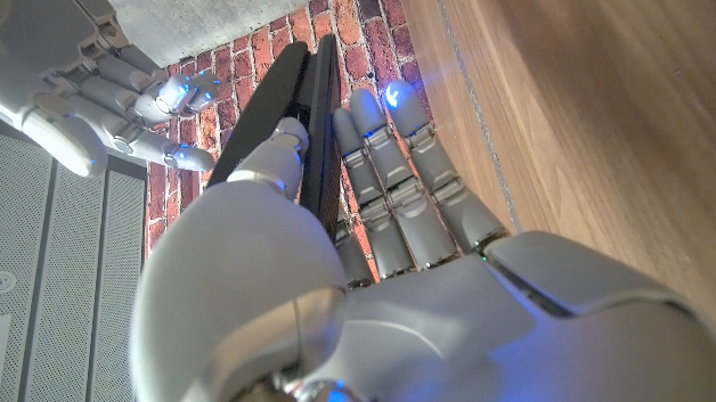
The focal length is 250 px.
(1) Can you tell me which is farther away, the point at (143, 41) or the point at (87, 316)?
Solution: the point at (87, 316)
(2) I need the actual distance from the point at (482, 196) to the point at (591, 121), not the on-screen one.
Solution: 0.234 metres
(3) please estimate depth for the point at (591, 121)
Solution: 0.154 metres
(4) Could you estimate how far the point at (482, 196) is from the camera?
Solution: 0.380 metres
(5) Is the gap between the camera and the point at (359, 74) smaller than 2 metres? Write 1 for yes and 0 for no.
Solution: 1
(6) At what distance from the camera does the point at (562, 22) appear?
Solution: 0.161 metres
